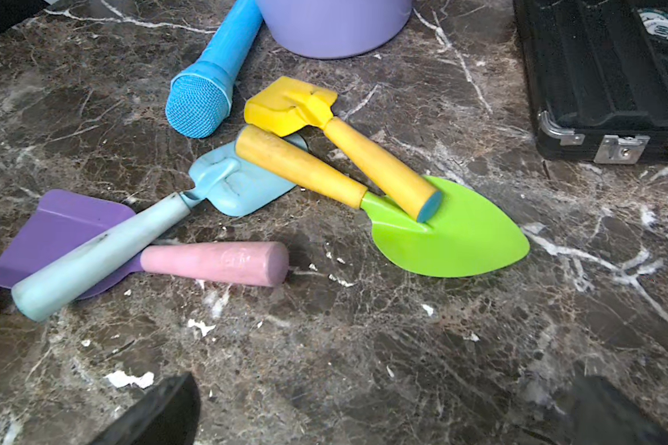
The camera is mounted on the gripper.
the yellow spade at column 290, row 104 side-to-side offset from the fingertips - left 7 centimetres
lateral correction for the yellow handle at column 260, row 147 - left 9 centimetres
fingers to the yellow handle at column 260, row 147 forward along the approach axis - 19 centimetres
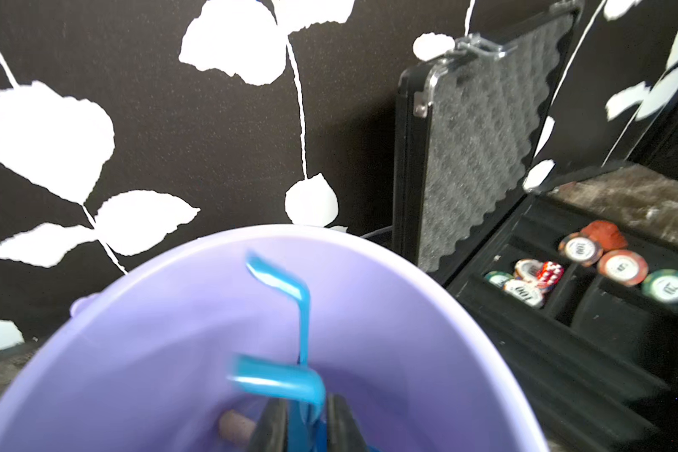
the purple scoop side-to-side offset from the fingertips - left 11 centimetres
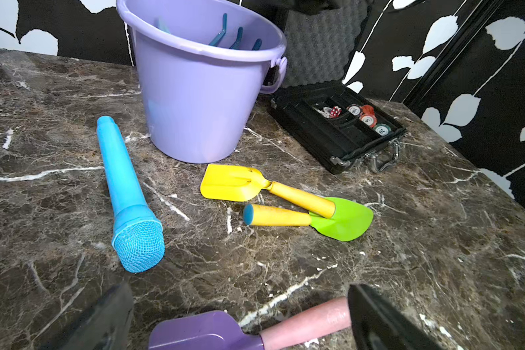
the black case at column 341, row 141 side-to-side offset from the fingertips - right 21 centimetres
